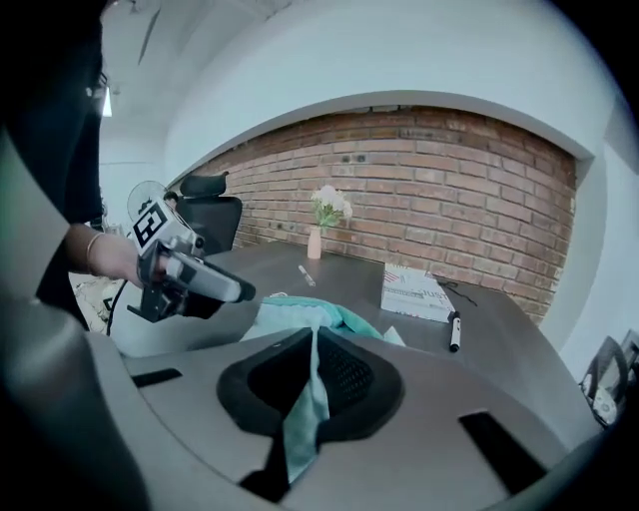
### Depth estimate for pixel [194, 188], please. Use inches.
28.3

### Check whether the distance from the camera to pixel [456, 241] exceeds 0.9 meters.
No

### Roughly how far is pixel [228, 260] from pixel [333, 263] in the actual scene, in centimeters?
42.4

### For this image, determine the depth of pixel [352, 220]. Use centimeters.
66.7

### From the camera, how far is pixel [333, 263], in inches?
23.4

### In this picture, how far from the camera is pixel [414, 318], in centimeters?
28.8

